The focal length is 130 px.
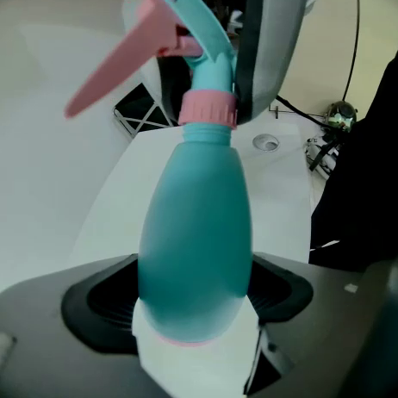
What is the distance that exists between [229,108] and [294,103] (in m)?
1.899

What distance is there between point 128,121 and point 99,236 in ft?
3.589

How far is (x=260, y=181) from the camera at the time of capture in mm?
256

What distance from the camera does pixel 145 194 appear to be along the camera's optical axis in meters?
0.328

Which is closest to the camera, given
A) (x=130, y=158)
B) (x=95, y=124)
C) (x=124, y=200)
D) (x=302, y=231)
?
(x=302, y=231)

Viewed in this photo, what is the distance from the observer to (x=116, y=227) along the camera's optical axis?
30.9 cm

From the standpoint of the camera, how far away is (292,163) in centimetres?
25.0

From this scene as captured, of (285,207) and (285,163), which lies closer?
(285,207)

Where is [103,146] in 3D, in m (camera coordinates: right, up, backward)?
(-0.830, 0.451, -0.917)

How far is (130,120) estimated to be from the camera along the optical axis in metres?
0.932

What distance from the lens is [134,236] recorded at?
0.283m

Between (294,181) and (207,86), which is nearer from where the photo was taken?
(207,86)

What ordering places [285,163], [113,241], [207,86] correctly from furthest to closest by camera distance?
[113,241] > [285,163] > [207,86]

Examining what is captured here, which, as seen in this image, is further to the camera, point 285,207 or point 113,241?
point 113,241

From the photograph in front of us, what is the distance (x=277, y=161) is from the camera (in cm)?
26.5

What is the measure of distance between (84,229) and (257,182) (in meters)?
0.541

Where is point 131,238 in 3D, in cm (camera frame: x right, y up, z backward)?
(-16.1, -9.6, -28.3)

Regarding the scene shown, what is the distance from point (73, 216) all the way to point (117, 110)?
3.160ft

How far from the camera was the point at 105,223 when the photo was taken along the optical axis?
1.077 feet

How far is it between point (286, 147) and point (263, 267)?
0.318 meters

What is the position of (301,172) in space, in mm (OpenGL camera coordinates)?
(221, 54, -237)

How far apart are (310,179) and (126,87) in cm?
189.3

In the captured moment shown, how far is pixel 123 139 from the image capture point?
1079 mm
